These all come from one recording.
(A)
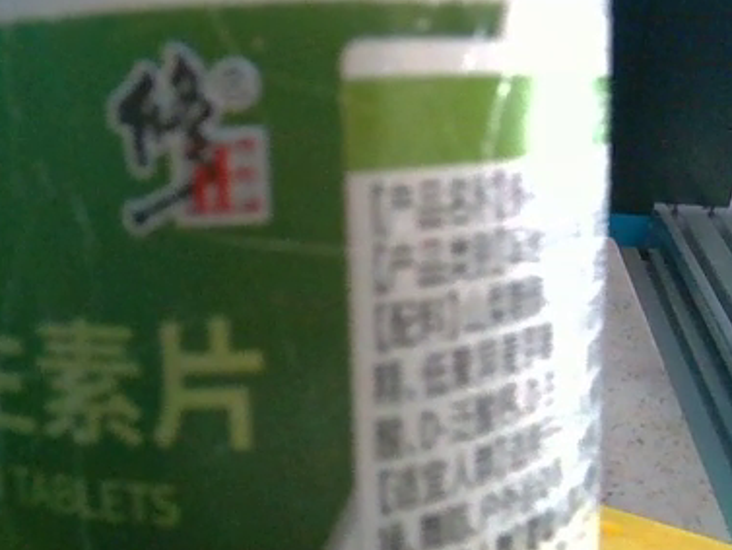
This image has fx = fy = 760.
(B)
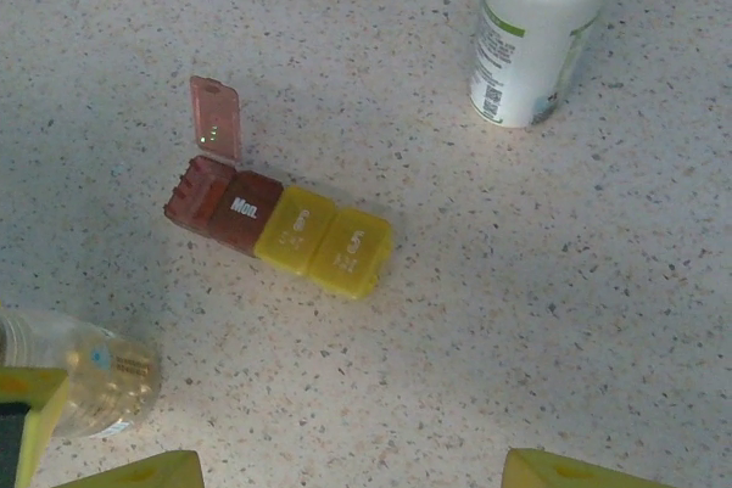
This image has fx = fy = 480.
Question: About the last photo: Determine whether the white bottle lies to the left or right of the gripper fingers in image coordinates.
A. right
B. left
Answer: A

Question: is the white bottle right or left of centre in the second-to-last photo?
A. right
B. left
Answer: B

